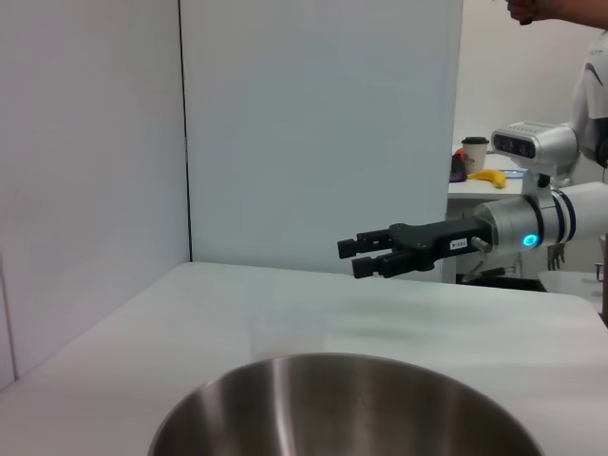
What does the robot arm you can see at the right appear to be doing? reaching over the white table
What's the depth to the white panel wall near (313, 133) in cm? Answer in a sentence. The camera is 83.4 cm from the white panel wall near (313, 133).
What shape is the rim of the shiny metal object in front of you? round and curved
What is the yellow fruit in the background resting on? a white surface
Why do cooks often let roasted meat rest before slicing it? Resting helps the meat keep more of its juices when it is cut.
